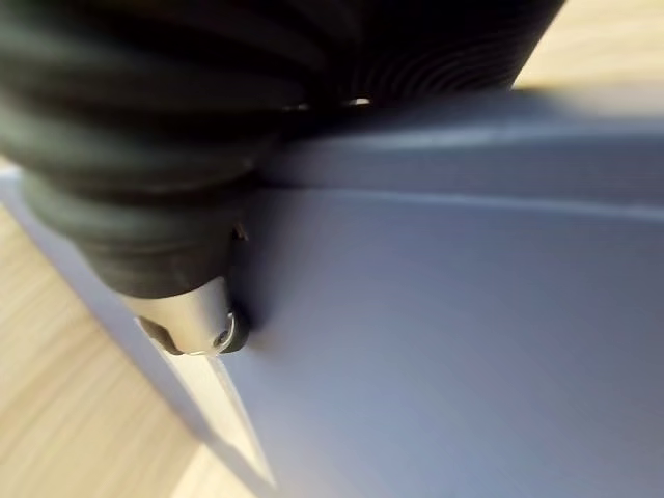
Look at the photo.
Input: I need to know which of pixel 151,63 and pixel 351,102 is farther from the camera.
A) pixel 351,102
B) pixel 151,63
Output: A
Input: Distance, pixel 515,36 to pixel 151,63?
A) 1 centimeter
B) 3 centimeters
C) 7 centimeters
D) 2 centimeters
Output: C
Input: If I'm looking through this camera, how far away is pixel 296,186?
A) 7 centimeters
B) 12 centimeters
Output: A
Input: What depth does the camera see pixel 126,82 at?
A) 2 centimeters
B) 10 centimeters
C) 1 centimeter
D) 5 centimeters
Output: D
Input: How far is pixel 608,288 to pixel 390,170? Answer in centimeters. No need to be exact.
Output: 4 centimeters
